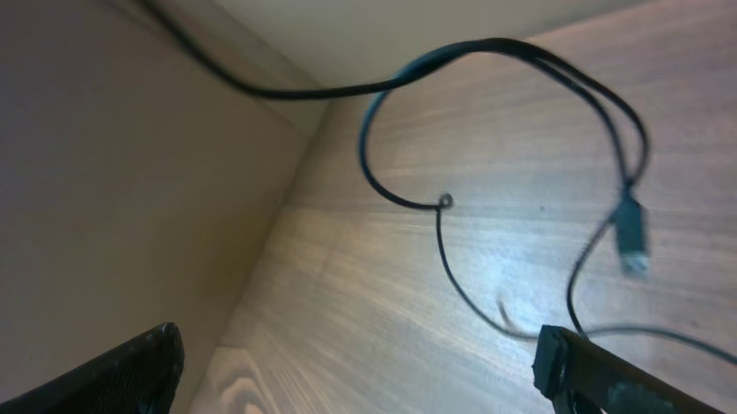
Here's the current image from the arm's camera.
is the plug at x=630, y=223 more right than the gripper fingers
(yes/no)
Yes

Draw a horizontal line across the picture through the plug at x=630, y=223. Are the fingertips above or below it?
Below.

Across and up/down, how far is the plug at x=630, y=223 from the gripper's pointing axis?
Right 20.9 centimeters / down 6.3 centimeters.

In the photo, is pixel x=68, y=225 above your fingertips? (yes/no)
Yes.

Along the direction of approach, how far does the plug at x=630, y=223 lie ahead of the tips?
Approx. 19.1 centimeters.

